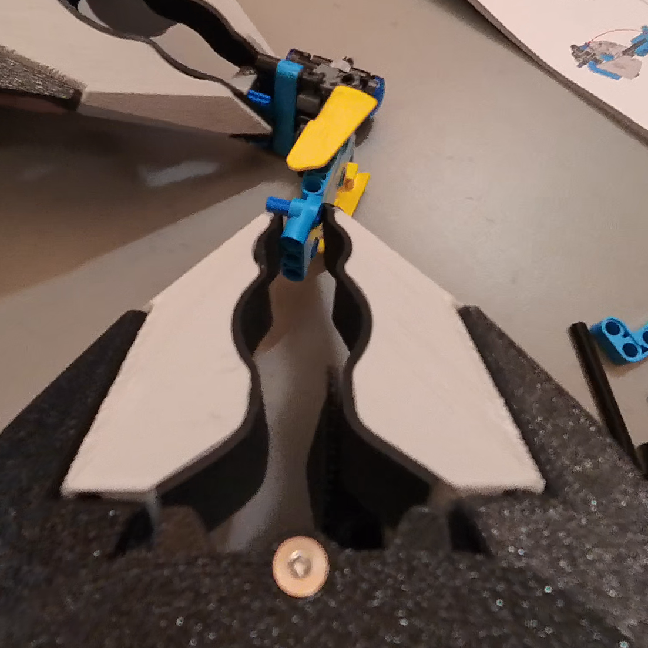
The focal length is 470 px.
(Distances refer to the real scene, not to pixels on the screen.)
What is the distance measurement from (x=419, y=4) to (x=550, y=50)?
0.200 feet

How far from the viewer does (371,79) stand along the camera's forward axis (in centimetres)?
16.7

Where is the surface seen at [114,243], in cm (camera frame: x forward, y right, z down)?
(17.5, -8.0, -3.2)

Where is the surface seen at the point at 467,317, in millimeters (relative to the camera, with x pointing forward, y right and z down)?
(94, 28, -2)

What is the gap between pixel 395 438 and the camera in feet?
0.239

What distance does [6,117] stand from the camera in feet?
0.615

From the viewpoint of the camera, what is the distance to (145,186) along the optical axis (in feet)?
0.592

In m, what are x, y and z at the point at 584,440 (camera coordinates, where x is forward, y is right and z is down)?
(0.074, 0.038, 0.016)

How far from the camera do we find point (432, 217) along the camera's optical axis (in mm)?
177

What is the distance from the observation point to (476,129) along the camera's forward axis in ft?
0.607

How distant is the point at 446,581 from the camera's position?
0.055 meters

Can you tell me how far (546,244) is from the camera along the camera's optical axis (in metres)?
0.174

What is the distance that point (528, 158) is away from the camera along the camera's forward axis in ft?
0.597
